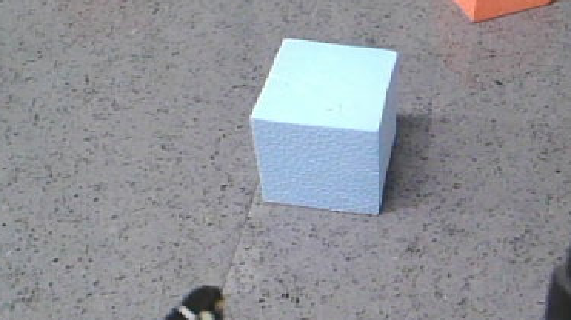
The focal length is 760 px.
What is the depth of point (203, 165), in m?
0.401
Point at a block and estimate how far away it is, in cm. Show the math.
Position in the image: (325, 106)
Edge pixels: (313, 206), (332, 44)
Span in the image = √((332 - 313)² + (206 - 44)²) = 163 px
True span ≈ 8.1 cm
Depth = focal length × true span / span in the image = 760 × 8.1 / 163 = 37.8 cm
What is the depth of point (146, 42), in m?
0.477
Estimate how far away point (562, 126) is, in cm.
42.3
